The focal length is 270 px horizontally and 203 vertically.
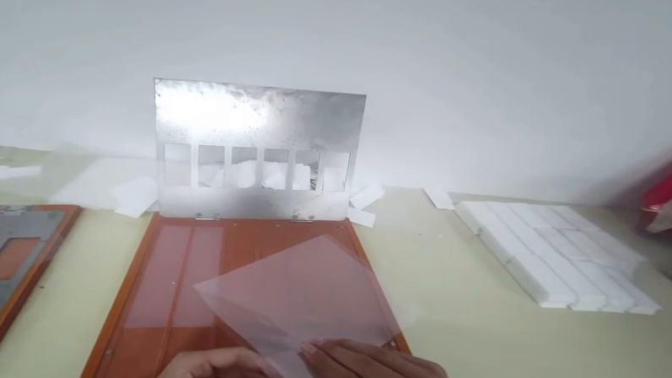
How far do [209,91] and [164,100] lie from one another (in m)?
0.060

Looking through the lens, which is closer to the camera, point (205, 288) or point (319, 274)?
point (205, 288)

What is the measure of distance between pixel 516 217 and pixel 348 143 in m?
0.359

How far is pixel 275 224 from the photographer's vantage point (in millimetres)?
396

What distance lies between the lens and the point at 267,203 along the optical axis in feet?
1.285

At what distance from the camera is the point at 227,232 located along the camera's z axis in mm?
352

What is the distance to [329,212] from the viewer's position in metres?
0.429

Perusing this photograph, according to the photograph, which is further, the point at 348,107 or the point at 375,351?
the point at 348,107

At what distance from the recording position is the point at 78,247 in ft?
0.867

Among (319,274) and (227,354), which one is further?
(319,274)

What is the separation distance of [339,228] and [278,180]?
0.455ft

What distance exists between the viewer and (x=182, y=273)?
27.4cm

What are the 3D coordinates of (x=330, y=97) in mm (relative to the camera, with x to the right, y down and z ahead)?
(-11, -167, 397)

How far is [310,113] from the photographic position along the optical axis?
389 millimetres

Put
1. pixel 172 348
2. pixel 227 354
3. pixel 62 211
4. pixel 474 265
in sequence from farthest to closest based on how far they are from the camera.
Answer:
pixel 474 265, pixel 62 211, pixel 172 348, pixel 227 354

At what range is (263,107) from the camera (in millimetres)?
362

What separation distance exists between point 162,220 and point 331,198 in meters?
0.262

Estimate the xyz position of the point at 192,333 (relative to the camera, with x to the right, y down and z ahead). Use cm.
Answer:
(-14.0, 19.1, 22.1)

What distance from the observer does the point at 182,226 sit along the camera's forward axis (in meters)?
0.339

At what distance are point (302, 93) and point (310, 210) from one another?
21.8 cm

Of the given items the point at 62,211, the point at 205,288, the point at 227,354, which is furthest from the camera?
the point at 62,211

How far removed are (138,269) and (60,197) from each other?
0.227m

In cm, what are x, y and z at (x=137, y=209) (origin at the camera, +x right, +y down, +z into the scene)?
(-29.0, 3.7, 33.3)
